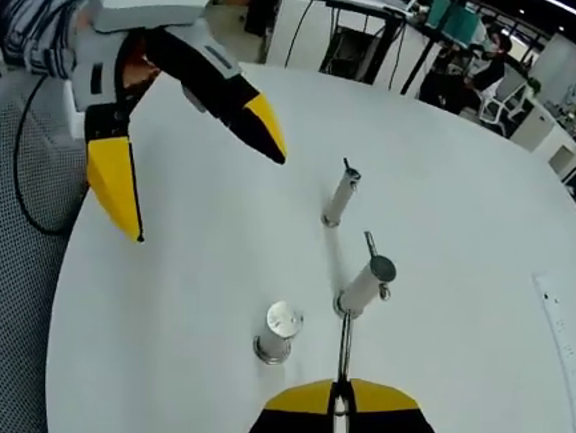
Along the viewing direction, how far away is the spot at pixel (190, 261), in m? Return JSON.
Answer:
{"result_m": 0.216}
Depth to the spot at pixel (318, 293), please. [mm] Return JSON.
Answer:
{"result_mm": 219}
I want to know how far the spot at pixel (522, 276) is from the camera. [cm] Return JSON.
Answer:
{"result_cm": 28.3}
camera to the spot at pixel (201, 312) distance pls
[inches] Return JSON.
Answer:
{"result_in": 7.6}
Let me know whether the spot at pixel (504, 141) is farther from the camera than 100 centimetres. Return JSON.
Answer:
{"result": false}
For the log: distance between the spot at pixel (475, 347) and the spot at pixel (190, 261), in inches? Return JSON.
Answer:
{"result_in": 10.8}
